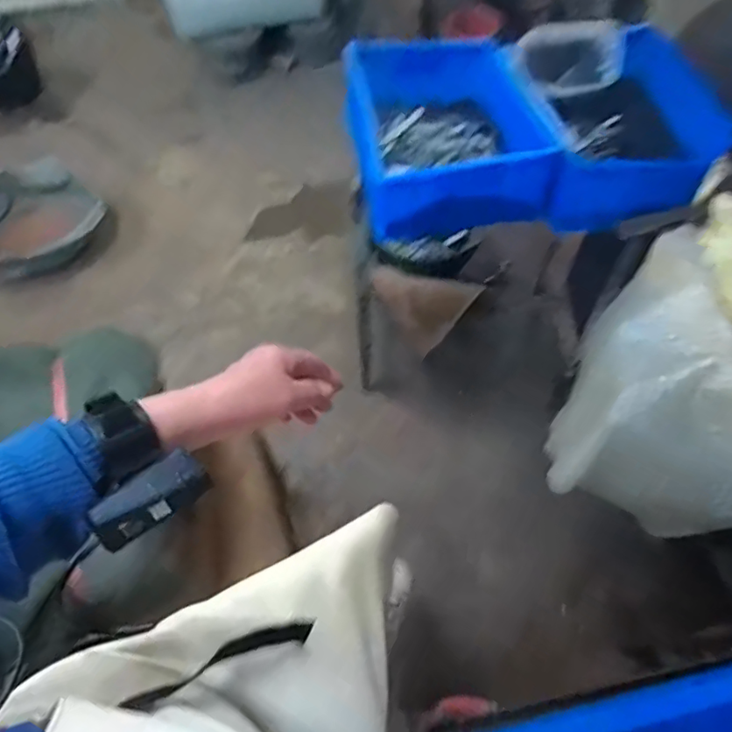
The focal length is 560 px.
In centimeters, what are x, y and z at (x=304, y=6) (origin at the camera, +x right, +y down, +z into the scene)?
(-27.7, -161.0, 248.7)

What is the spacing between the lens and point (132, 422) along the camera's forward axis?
1.199 feet

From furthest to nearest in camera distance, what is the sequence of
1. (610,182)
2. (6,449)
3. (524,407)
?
(524,407) → (610,182) → (6,449)

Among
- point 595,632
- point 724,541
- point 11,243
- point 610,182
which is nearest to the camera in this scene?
point 610,182

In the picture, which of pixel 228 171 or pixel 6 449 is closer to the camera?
pixel 6 449

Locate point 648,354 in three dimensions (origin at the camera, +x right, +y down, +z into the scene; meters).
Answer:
(0.377, -0.016, 0.741)

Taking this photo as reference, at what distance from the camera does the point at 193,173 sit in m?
1.97

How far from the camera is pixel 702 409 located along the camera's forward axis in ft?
2.32

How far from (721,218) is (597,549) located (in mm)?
751

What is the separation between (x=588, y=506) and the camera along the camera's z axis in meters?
1.22

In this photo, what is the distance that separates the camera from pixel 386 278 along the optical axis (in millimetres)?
1471

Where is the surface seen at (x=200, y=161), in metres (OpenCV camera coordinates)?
(-0.589, -0.726, 1.970)

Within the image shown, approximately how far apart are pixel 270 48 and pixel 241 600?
2.30 metres

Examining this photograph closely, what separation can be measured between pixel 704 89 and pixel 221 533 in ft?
3.70

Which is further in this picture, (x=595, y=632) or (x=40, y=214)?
(x=40, y=214)

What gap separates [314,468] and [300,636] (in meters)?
0.83

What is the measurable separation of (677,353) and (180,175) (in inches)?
69.48

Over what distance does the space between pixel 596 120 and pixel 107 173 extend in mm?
1523

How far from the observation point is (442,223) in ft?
3.31

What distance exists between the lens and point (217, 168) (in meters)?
1.95

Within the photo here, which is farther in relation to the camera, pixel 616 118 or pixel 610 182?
pixel 616 118

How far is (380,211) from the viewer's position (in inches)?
36.47

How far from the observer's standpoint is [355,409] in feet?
4.49
